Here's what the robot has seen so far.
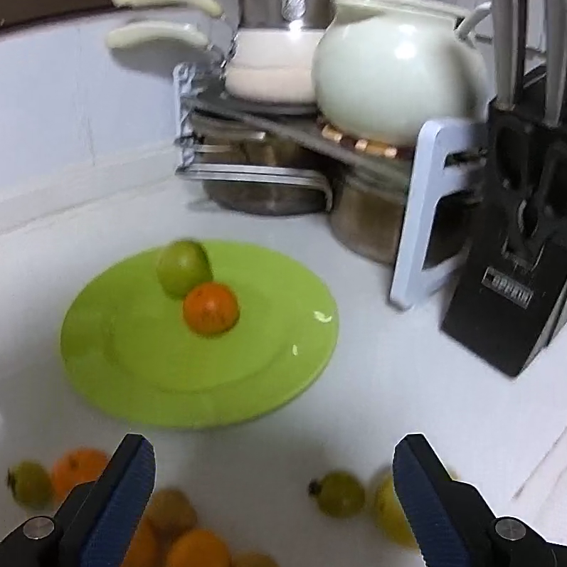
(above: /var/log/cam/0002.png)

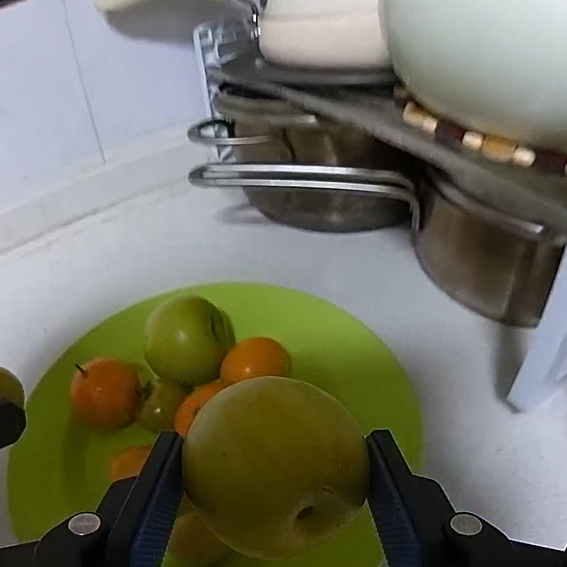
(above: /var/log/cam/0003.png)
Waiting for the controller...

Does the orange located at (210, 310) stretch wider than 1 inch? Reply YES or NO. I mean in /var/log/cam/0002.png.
YES
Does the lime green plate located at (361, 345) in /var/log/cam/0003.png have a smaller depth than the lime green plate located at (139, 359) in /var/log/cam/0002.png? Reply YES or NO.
YES
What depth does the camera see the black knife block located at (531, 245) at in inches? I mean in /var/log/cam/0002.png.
10.5 inches
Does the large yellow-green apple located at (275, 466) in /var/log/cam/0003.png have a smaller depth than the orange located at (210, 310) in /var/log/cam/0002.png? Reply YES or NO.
YES
